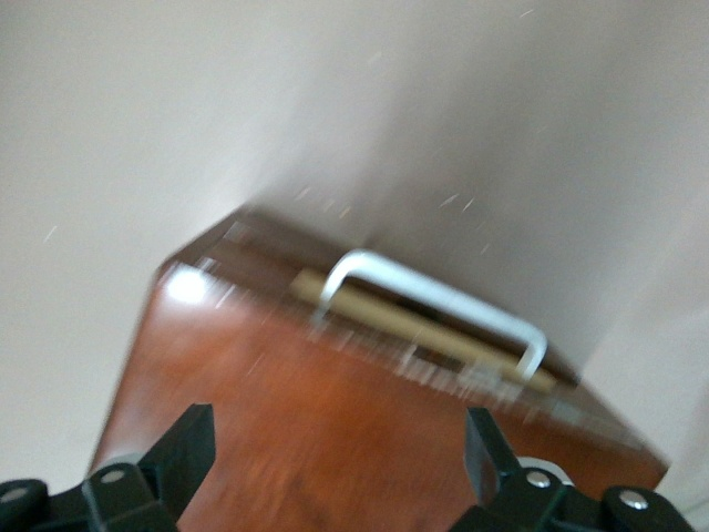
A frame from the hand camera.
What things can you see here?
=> Brown wooden panel, pale handle, tan strip, black gripper fingers
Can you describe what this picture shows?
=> A robot gripper's two black fingers are in front of a glossy reddish-brown wooden surface with a pale bar handle near its far edge, against a plain light background.
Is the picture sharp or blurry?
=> It is blurry, with streaks that suggest the camera was moving.
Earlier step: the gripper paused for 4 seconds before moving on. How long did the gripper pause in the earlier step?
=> 4 seconds
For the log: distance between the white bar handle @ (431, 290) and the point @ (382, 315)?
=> 0.037 m
